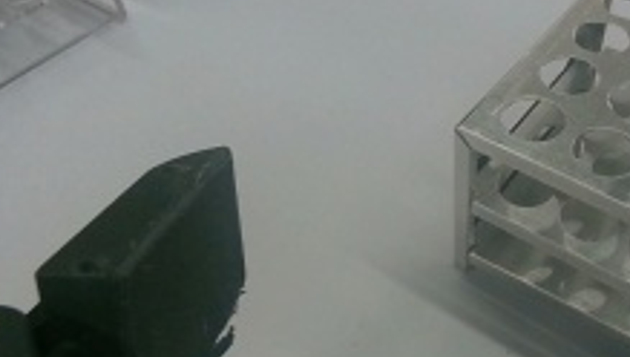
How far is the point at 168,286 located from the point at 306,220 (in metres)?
0.180

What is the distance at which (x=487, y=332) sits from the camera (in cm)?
21.2

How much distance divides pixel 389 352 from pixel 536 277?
2.25 inches

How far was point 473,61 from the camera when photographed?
0.310 m

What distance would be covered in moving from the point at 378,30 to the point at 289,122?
0.080 metres

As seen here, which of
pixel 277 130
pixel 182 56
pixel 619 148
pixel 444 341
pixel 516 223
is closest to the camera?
pixel 619 148

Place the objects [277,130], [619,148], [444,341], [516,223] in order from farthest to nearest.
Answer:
[277,130] → [444,341] → [516,223] → [619,148]

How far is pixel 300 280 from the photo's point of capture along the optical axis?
0.239 meters

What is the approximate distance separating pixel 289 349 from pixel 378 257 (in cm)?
4.8

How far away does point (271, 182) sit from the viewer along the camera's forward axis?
10.82 inches

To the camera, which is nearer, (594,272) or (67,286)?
(67,286)

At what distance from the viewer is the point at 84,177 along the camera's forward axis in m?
0.292

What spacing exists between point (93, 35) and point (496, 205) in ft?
0.849

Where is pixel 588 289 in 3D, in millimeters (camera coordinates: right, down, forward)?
(92, 38, 199)

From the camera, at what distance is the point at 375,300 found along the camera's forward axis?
0.228 meters

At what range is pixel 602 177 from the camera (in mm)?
158

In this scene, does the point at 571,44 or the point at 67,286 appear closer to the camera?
the point at 67,286

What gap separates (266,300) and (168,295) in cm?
16.1

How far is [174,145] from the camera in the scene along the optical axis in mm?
299

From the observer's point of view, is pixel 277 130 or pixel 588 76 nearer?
pixel 588 76

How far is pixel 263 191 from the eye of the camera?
27.2 centimetres

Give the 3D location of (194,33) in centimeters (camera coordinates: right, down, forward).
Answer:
(-6.3, -7.8, 35.5)

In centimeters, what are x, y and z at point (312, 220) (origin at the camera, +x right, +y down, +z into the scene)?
(0.0, 1.7, 25.7)
